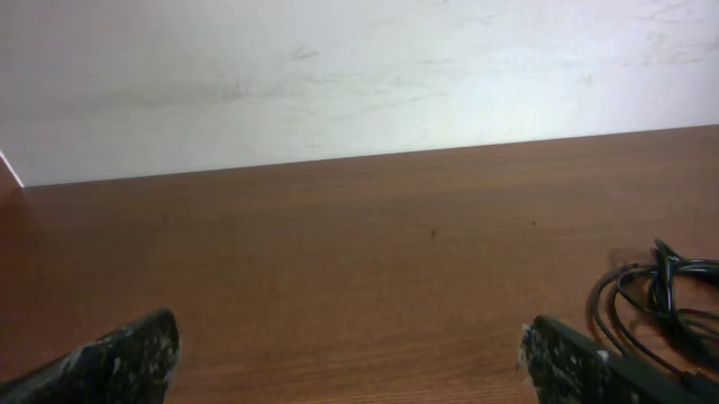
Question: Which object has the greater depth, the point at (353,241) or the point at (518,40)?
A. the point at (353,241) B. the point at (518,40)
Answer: B.

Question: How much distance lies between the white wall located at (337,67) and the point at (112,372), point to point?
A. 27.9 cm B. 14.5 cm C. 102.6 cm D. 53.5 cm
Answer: D.

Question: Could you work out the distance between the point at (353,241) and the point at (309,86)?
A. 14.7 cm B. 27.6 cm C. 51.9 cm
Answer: B.

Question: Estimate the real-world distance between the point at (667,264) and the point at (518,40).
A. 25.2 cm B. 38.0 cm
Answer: B.

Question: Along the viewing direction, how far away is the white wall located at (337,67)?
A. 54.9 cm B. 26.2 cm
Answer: A.

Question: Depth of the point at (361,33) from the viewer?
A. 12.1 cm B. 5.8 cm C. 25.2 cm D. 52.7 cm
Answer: D.

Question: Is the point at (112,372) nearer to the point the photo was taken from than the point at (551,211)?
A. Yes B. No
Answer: A.

